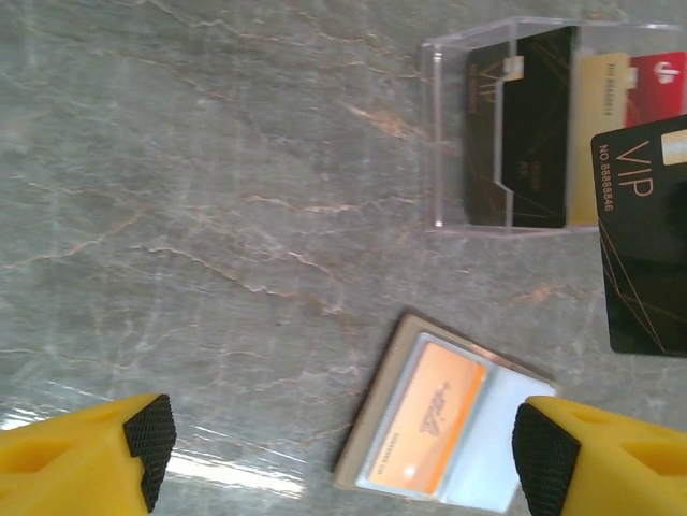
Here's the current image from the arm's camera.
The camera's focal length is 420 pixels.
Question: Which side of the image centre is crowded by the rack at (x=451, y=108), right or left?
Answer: Right

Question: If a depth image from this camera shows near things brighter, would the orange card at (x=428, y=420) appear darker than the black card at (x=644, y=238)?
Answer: Yes

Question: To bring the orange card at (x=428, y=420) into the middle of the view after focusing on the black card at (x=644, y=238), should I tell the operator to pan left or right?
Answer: Left

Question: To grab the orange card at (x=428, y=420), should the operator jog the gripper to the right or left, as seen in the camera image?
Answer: Right

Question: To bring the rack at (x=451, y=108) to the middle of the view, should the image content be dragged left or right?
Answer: Left

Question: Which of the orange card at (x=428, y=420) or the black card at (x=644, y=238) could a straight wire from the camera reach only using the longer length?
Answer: The orange card

